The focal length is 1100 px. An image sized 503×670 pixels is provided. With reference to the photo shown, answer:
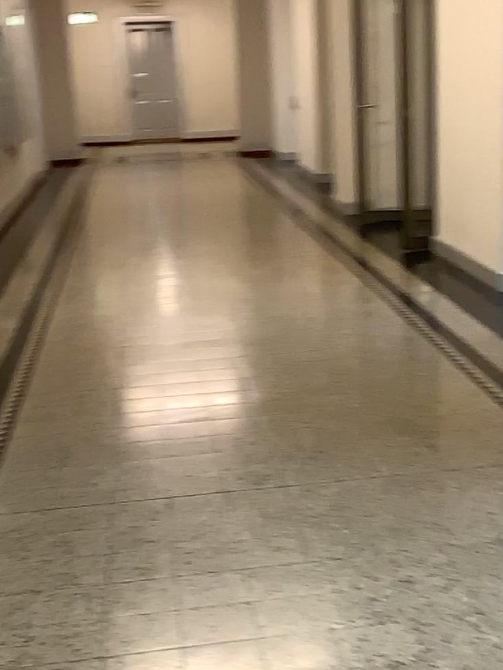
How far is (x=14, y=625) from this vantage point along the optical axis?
297 cm

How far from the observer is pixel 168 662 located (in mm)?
2752

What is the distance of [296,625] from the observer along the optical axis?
2886mm

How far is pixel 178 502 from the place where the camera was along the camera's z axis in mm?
3738

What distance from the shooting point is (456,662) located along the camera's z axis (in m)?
2.66

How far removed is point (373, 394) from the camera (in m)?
4.79

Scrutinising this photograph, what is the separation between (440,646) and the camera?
274 centimetres
